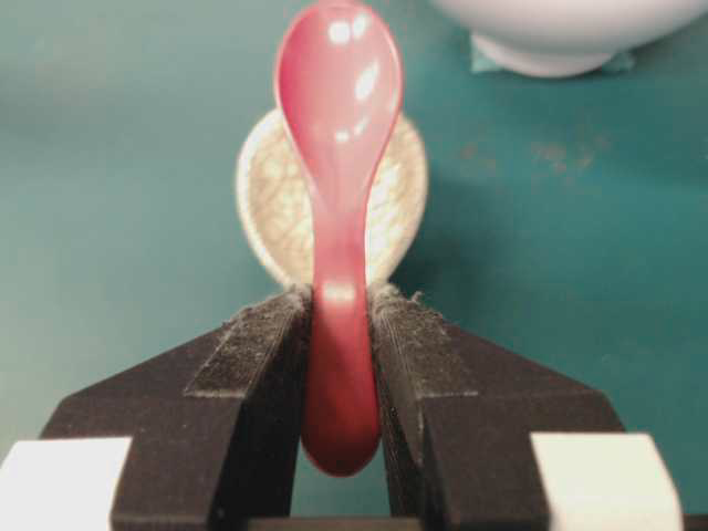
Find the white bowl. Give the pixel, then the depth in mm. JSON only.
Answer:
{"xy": [553, 38], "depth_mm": 250}

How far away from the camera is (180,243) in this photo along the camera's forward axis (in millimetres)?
266

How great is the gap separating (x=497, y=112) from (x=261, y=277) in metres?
0.121

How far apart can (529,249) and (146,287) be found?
0.136 m

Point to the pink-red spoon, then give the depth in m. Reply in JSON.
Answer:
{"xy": [337, 145], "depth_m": 0.169}

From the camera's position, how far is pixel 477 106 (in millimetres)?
297

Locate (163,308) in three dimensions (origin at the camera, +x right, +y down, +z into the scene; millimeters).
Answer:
(-65, 11, 250)

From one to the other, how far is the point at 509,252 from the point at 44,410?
16.4cm

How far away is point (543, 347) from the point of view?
23.2cm

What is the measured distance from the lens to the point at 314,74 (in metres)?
0.171

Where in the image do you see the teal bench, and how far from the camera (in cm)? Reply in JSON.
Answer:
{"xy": [134, 133], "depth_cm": 30.1}

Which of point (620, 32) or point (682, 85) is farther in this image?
point (682, 85)

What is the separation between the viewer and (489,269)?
250mm

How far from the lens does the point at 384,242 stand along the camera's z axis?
0.244 meters

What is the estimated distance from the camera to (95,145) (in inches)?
11.75

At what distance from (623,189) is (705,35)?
104 mm

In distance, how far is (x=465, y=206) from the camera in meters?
0.267

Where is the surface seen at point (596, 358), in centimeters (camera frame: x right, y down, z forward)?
(7.9, 2.7, 22.8)

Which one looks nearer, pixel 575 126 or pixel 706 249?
pixel 706 249

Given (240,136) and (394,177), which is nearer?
(394,177)
